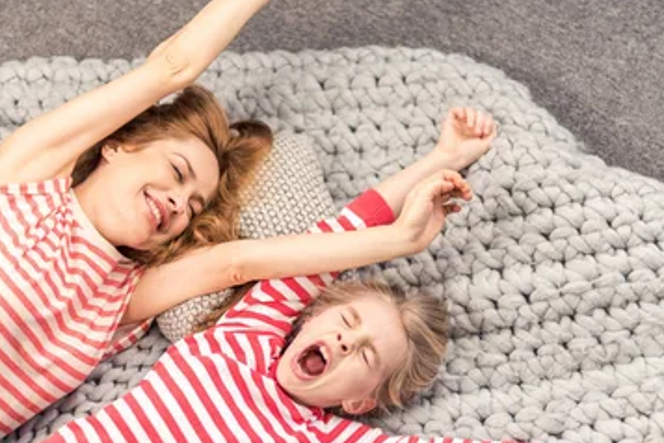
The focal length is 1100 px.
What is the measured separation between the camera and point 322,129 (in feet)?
4.97

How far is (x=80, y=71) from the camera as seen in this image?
1.58m

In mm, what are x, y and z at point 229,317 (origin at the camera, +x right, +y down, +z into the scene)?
(-127, 119, 1369)

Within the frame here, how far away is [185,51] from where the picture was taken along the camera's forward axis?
4.45ft

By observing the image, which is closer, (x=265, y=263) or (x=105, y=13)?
(x=265, y=263)

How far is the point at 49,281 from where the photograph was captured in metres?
1.34

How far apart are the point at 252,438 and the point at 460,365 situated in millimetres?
284

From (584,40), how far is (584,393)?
0.58 meters

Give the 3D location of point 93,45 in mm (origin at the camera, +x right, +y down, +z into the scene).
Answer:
(-366, -270, 1701)

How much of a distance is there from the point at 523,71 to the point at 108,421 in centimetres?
80

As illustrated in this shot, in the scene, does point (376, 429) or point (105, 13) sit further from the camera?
point (105, 13)

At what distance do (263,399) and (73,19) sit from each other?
2.44 feet

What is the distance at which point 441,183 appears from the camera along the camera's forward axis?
4.33ft

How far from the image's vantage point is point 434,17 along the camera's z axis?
5.60 feet

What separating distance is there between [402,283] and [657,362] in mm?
331

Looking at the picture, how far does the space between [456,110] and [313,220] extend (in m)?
0.23

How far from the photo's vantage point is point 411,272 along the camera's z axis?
1.42 metres

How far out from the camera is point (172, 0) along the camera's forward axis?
68.2 inches

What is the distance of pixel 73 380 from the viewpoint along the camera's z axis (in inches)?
53.8

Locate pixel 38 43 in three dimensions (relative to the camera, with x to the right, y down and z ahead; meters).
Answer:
(-0.45, -0.27, 1.70)

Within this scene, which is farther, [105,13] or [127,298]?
[105,13]
